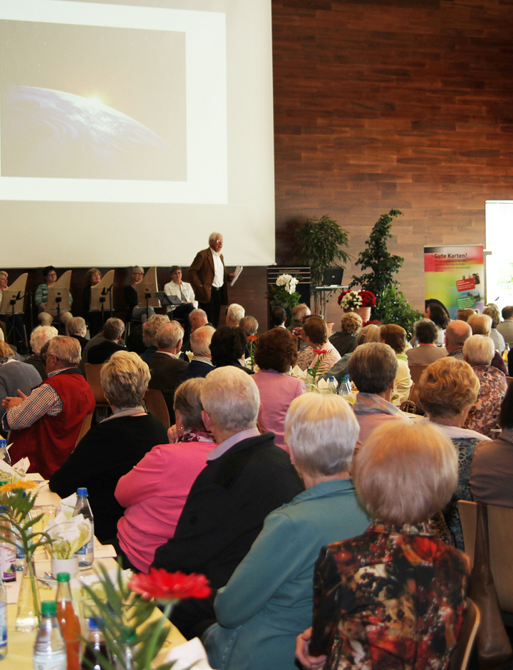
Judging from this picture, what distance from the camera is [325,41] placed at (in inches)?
466

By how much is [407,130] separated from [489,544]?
11.1 meters

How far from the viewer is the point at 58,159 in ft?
31.9

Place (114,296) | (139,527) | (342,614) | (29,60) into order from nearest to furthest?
(342,614)
(139,527)
(29,60)
(114,296)

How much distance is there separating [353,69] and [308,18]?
114 cm

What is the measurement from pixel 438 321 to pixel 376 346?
4223 millimetres

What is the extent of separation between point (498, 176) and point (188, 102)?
6.20 meters

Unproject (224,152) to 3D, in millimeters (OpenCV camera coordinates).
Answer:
(-488, -2741, 10508)

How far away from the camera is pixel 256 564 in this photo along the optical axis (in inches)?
62.2

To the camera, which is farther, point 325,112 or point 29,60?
point 325,112

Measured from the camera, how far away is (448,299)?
12867mm

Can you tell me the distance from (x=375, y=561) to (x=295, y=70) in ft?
37.6

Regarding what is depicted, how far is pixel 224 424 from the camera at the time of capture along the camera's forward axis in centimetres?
224

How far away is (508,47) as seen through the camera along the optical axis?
13.1m

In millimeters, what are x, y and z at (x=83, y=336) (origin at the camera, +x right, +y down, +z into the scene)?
(-1824, 11, 7367)

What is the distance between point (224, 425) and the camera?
2.24 metres

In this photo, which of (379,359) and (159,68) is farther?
(159,68)

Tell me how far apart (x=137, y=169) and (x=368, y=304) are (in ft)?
13.4

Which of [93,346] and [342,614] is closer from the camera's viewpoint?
[342,614]

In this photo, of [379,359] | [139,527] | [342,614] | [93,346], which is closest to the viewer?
[342,614]

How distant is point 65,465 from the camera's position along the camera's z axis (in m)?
2.74

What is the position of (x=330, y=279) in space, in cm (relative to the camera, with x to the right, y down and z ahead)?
(114, -86, 1071)

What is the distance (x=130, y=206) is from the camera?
404 inches
